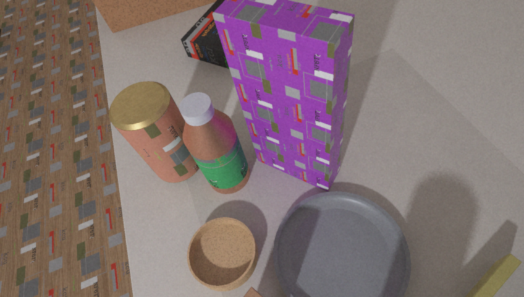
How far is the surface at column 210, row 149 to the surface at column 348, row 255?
18 cm

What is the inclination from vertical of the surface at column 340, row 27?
89 degrees

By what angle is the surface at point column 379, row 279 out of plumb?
90 degrees

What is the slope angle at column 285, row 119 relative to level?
90 degrees

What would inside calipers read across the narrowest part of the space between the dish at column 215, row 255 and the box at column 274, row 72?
8 cm

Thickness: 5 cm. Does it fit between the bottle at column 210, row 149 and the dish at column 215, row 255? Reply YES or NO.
NO

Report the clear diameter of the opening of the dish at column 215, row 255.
7 cm

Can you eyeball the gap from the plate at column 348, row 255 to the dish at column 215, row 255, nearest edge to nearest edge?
2 cm

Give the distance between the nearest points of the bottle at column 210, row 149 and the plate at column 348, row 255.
7 cm

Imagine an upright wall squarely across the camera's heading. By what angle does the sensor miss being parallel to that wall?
56 degrees

